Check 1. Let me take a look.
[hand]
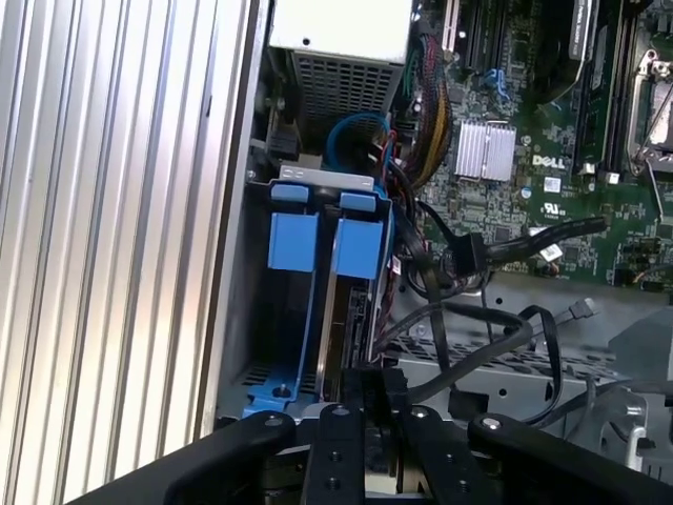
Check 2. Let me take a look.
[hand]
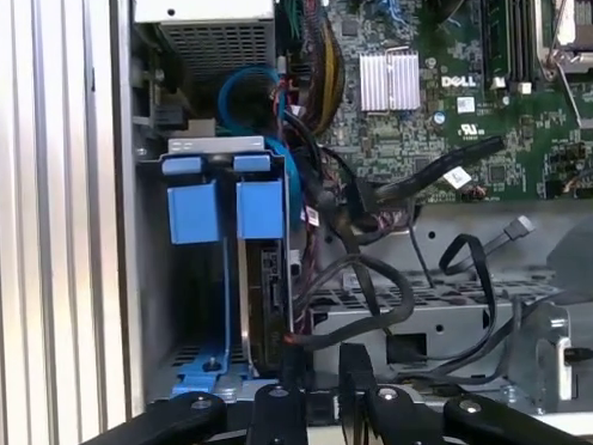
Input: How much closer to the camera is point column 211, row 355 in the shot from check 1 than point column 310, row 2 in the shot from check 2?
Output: 93 millimetres
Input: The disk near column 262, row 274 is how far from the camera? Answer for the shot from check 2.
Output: roughly 224 millimetres
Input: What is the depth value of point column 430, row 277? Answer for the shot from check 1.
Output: roughly 221 millimetres
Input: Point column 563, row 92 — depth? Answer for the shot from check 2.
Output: roughly 354 millimetres
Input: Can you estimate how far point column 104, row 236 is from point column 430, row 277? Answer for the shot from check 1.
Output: roughly 280 millimetres
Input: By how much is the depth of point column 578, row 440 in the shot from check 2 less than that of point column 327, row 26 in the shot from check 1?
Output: 93 millimetres
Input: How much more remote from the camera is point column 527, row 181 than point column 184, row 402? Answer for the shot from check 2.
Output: roughly 255 millimetres
